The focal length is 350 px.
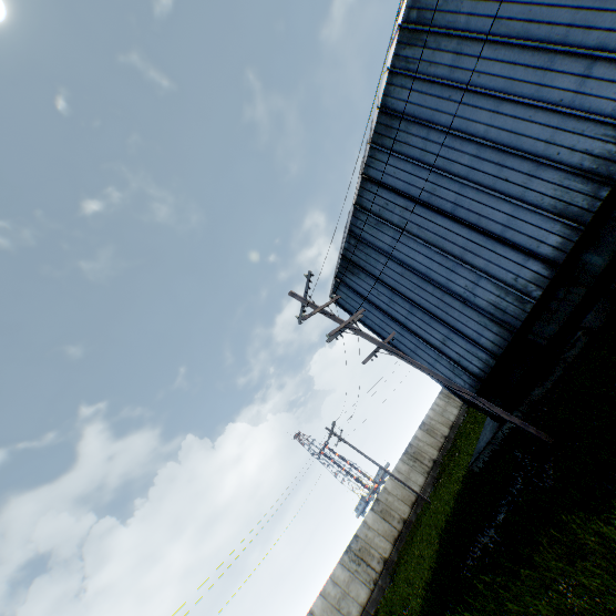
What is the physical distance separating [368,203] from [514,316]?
8552mm

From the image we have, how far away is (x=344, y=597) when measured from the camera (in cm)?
2302

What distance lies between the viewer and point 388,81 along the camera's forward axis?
50.3ft

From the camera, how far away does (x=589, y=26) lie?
10.1 meters

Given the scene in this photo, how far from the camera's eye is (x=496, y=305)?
13.9 m

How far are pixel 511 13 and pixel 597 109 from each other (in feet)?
14.0

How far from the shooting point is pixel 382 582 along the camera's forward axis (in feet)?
79.0

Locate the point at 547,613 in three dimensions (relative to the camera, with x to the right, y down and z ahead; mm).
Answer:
(4041, 5131, 5527)

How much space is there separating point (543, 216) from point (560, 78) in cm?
412

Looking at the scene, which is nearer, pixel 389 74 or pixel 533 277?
pixel 533 277

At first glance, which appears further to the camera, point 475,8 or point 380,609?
point 380,609

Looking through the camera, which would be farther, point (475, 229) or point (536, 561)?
point (475, 229)

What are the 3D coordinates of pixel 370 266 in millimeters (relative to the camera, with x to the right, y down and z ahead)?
(3330, -2144, 18480)

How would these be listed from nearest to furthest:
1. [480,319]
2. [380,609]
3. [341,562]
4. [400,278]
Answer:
[480,319] < [400,278] < [380,609] < [341,562]

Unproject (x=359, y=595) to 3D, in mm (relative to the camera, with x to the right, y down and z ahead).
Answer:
(3580, 19690, 23243)

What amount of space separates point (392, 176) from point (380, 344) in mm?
8651

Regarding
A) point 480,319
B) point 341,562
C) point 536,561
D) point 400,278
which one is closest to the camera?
point 536,561

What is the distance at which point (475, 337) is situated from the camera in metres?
14.9

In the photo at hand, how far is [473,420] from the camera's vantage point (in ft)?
92.4

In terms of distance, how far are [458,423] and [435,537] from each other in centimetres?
2343

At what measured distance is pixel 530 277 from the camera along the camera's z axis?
41.9 ft

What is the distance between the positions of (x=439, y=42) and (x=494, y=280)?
9.14 m

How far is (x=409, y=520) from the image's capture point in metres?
28.0
